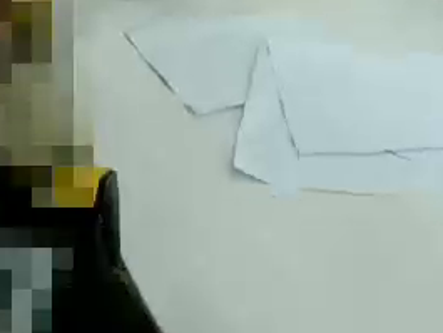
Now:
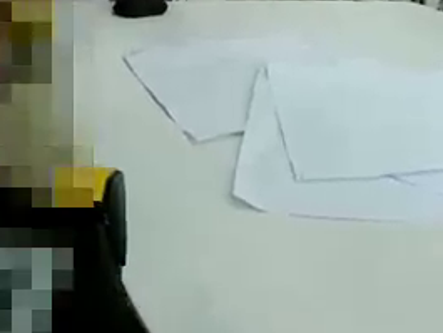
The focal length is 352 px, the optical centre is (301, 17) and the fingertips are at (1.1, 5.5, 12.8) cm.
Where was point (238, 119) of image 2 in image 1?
[239, 93]
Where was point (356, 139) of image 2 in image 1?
[357, 117]
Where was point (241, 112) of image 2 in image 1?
[242, 87]
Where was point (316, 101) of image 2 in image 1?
[318, 78]
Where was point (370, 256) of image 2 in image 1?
[371, 231]
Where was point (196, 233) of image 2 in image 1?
[196, 205]
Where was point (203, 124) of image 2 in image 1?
[204, 98]
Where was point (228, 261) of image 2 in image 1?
[227, 234]
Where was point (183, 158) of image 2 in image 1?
[183, 131]
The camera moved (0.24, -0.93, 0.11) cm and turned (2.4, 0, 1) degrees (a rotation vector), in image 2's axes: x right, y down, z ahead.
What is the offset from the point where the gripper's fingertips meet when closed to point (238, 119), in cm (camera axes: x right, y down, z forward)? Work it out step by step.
In image 1: (239, 93)
Lens distortion: small
With the camera's turn undone = (239, 93) rotated by (-2.4, 0, -1) degrees = (240, 110)
Disparity in y = 110 - 119 = -9 px, too small to triangulate
Depth by eye ≈ 32.0 cm
Right of the camera ≈ -6.0 cm
Down from the camera ≈ 9.7 cm
Offset = (right, down, depth) - fingertips = (-6.0, 9.7, 32.0) - (1.1, 5.5, 12.8) = (-7.1, 4.2, 19.2) cm
Between the fingers? no
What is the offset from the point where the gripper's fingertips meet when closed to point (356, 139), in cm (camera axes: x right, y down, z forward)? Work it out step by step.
In image 1: (357, 117)
Lens distortion: small
With the camera's turn undone = (357, 117) rotated by (-2.4, 0, -1) degrees = (360, 132)
Disparity in y = 132 - 139 = -7 px, too small to triangulate
Depth by eye ≈ 31.8 cm
Right of the camera ≈ 5.2 cm
Down from the camera ≈ 11.6 cm
Offset = (right, down, depth) - fingertips = (5.2, 11.6, 31.8) - (1.1, 5.5, 12.8) = (4.1, 6.1, 19.0) cm
Between the fingers? no
